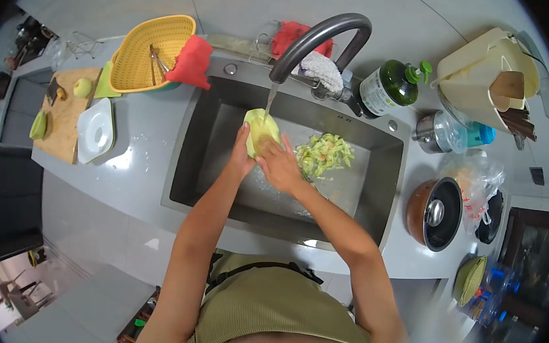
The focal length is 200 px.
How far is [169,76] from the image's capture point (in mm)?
391

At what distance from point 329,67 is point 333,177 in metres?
0.458

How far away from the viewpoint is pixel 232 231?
1.664ft

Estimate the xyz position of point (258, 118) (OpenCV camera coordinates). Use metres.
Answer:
(-0.041, -0.136, 0.506)

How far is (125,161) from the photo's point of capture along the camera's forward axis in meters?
0.469

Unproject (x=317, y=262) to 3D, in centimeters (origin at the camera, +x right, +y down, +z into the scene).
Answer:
(12.2, 25.4, 51.6)

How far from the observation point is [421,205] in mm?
461

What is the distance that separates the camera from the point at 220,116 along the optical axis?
2.269 ft

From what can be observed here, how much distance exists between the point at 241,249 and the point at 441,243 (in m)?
0.640

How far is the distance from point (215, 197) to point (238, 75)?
0.337 metres

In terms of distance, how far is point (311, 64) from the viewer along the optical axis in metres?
0.351

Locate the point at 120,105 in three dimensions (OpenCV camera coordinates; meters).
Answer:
(-0.469, -0.213, 0.465)

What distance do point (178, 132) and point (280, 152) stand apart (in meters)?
0.273

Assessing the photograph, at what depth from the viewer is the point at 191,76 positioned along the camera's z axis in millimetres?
414

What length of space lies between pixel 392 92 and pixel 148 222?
69.9cm

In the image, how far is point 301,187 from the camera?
438mm

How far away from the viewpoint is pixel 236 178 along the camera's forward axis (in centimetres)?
45.4

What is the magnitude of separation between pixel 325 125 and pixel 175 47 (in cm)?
58.0
